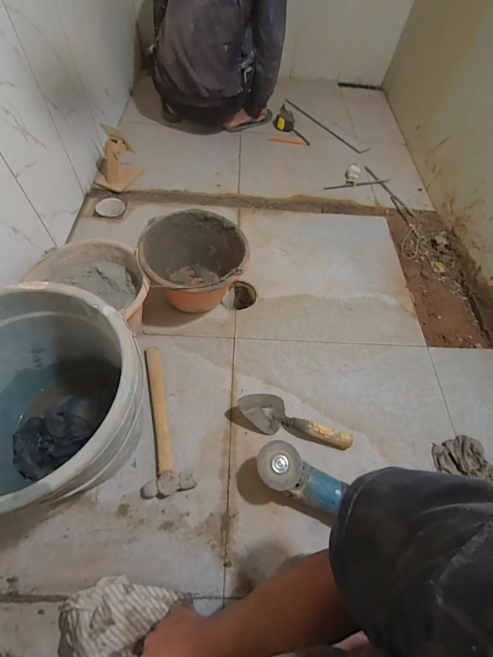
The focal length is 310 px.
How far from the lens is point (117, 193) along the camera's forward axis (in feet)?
3.485

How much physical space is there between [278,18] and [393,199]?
0.712 m

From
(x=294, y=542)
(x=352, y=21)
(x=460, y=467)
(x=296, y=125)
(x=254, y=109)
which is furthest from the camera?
(x=352, y=21)

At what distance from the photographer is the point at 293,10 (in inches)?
63.62

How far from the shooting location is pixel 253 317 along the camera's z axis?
2.705 ft

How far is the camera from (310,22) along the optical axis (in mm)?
1645

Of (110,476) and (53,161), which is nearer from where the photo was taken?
(110,476)

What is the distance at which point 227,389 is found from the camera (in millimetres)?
713

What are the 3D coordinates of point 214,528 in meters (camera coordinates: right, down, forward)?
(-0.059, 0.373, 0.573)

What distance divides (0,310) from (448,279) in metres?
1.180

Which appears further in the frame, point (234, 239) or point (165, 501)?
point (234, 239)

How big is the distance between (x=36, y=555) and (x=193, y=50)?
141.4 cm

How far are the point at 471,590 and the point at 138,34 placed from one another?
2.153 metres

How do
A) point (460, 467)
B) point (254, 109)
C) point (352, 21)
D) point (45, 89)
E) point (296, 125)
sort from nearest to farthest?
1. point (460, 467)
2. point (45, 89)
3. point (254, 109)
4. point (296, 125)
5. point (352, 21)

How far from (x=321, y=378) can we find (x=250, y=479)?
28.2 cm

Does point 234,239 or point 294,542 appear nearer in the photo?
point 294,542

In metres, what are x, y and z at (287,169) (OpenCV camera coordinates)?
(0.160, -0.624, 1.207)

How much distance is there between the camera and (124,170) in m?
1.058

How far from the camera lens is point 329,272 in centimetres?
92.7

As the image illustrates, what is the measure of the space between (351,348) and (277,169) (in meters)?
0.811

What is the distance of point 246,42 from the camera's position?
103.3cm

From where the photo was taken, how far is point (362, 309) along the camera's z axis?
86.2cm

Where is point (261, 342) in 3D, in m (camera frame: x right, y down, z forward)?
(0.038, 0.036, 0.785)
